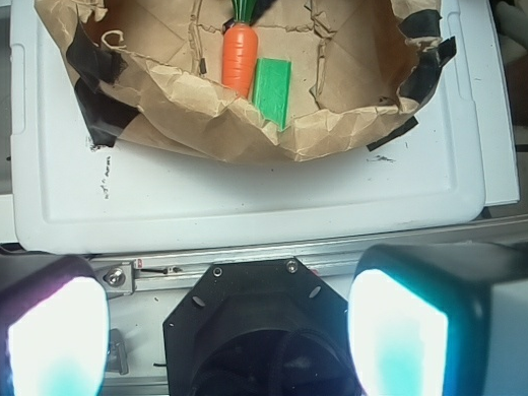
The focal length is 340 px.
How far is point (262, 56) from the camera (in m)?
0.287
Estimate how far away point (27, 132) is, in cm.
29.5
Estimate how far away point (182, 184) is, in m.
0.289
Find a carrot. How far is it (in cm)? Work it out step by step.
Location: (240, 40)
Opposite edges: (223, 40), (257, 42)
Apparent span = sqrt((257 - 223)^2 + (42 - 40)^2) = 34 px
True span: about 2.7 cm
Depth = focal length * true span / apparent span = 340 * 2.7 / 34 = 27.0 cm
